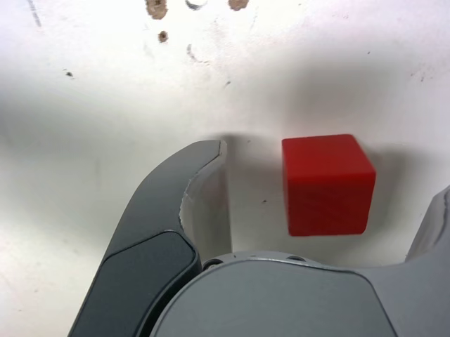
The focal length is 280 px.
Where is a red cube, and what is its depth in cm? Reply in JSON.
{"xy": [327, 184], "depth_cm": 12.6}
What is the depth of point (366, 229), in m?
0.19
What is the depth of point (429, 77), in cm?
13.6
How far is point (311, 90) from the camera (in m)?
0.14
